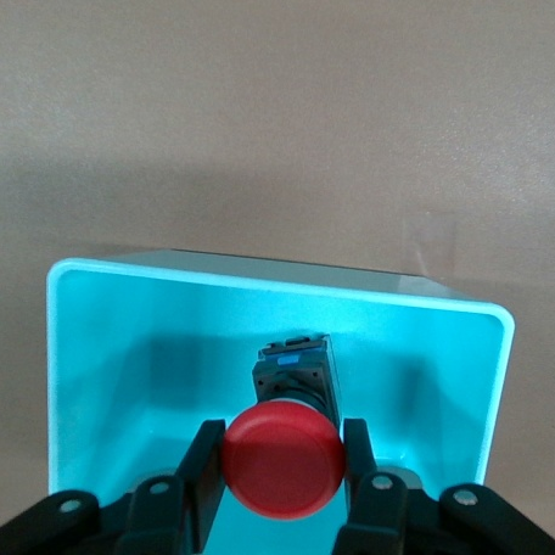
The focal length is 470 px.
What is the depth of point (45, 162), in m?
0.207
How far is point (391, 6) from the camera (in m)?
0.192
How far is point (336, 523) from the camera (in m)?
0.206
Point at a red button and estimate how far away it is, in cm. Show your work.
Location: (281, 454)
Edge pixels: (283, 401), (283, 519)
Size in the image = 519 - 401 = 118 px
True size ≈ 3.8 cm
Depth = focal length × true size / size in the image = 470 × 3.8 / 118 = 15.1 cm
